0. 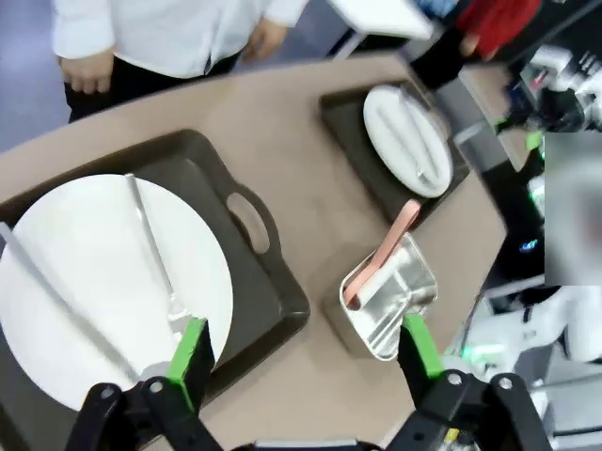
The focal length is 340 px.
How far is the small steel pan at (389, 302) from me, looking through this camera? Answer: 52.6 centimetres
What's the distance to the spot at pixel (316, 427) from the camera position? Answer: 38.7 centimetres
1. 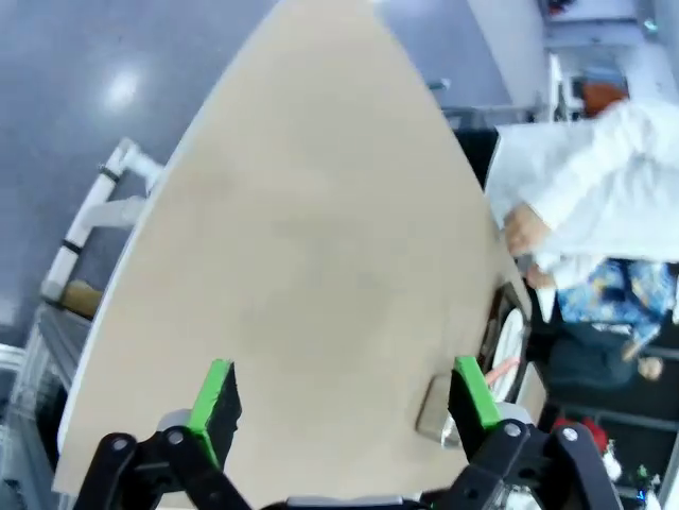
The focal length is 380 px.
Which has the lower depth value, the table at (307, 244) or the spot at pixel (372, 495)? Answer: the table at (307, 244)
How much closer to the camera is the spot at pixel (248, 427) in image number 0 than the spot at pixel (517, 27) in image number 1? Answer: 327.3 centimetres
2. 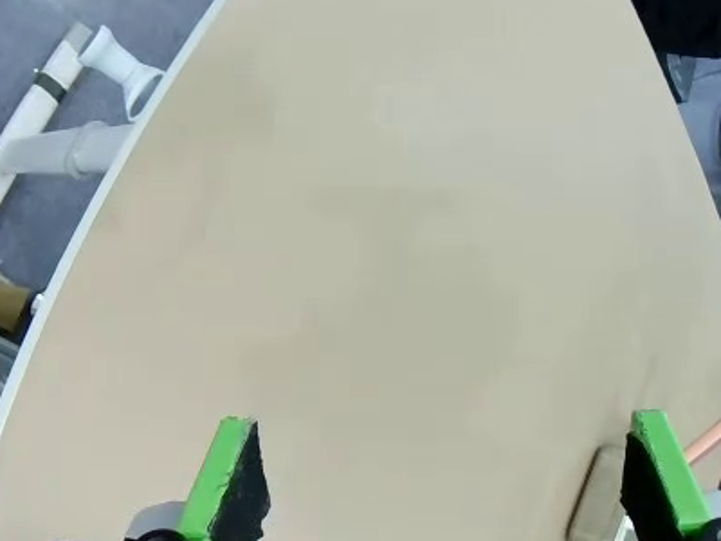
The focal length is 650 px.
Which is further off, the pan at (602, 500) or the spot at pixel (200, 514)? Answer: the pan at (602, 500)
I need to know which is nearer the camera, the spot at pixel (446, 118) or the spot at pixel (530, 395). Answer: the spot at pixel (446, 118)
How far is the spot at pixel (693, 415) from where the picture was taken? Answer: 83.5 centimetres
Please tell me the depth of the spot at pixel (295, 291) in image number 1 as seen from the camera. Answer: 36.0 centimetres
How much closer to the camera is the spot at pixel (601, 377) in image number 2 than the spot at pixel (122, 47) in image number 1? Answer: 30.2 centimetres
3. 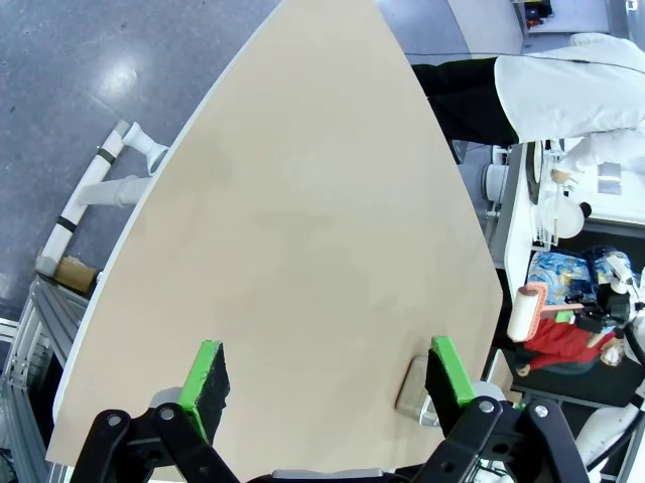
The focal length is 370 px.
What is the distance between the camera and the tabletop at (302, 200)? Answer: 35.4 centimetres
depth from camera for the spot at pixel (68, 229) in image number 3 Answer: 80.9 centimetres
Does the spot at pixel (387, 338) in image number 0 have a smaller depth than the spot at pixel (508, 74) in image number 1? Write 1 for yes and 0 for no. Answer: 1
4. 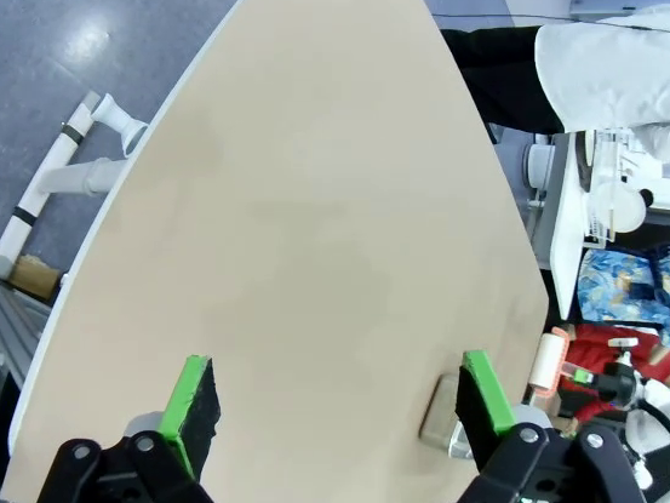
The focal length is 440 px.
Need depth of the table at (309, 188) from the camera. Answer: 35.6 centimetres
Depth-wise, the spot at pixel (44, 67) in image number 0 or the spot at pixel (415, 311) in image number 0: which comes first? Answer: the spot at pixel (415, 311) in image number 0
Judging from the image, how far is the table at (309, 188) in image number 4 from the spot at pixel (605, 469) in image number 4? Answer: 30.8 centimetres
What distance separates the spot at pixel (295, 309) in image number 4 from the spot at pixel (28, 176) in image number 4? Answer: 84.2 centimetres
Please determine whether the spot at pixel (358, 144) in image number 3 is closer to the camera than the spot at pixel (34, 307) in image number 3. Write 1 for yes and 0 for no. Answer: 1
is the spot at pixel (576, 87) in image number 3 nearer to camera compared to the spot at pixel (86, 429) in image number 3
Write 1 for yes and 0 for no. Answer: 0
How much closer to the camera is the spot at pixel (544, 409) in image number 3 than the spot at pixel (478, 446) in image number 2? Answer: 35.7 centimetres
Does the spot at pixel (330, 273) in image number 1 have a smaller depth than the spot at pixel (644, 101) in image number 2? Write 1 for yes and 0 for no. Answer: 1
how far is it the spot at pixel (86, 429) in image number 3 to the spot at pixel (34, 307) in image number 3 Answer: 61.4 centimetres
